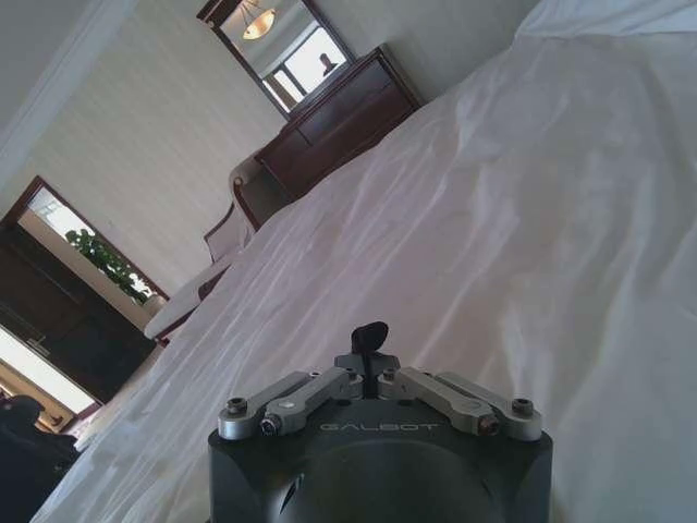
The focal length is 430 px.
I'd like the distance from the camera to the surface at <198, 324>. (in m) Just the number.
1.059
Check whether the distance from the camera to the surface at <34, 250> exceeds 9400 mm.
No
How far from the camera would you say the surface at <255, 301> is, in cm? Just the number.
87.9
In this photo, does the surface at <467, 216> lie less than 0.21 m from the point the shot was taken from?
No
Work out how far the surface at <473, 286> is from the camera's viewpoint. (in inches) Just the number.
16.1
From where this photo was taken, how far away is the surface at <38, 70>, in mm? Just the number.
3317
